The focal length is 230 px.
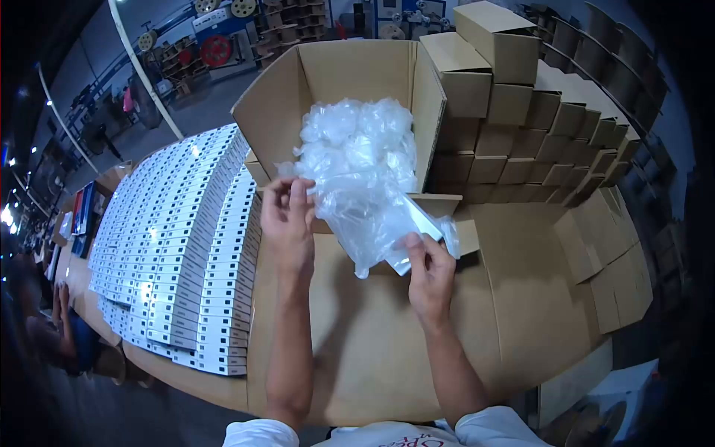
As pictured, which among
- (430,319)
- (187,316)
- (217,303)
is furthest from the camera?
(217,303)

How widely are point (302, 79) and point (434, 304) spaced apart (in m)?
0.557

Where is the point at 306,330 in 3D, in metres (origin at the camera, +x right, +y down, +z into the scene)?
(-0.067, 0.156, 0.306)

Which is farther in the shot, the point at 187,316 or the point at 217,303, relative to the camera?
the point at 217,303

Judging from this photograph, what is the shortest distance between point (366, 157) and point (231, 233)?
1.211 feet

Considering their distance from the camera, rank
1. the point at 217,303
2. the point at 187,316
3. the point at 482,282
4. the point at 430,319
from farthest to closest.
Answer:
the point at 482,282 > the point at 217,303 > the point at 187,316 > the point at 430,319

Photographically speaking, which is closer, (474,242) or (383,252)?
(383,252)

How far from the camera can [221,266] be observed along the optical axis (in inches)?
18.49

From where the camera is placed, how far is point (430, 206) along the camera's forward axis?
17.31 inches

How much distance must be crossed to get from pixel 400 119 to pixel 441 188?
199mm

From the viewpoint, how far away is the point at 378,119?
482 millimetres

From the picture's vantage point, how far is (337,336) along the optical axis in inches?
18.21

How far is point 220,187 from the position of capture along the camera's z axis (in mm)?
546

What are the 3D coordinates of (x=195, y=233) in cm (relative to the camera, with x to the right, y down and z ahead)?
(-35.7, 2.1, 43.8)

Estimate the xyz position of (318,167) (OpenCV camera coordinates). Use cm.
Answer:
(-6.7, -11.2, 44.4)

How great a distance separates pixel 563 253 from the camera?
520mm

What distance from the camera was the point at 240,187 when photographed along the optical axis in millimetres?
582

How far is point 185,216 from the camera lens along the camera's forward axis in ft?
1.443

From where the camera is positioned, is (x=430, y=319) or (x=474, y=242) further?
(x=474, y=242)

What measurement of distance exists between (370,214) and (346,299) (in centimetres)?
29.0

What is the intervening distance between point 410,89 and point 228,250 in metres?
0.605

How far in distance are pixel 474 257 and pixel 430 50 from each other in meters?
0.486

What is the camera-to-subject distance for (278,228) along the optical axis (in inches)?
10.49
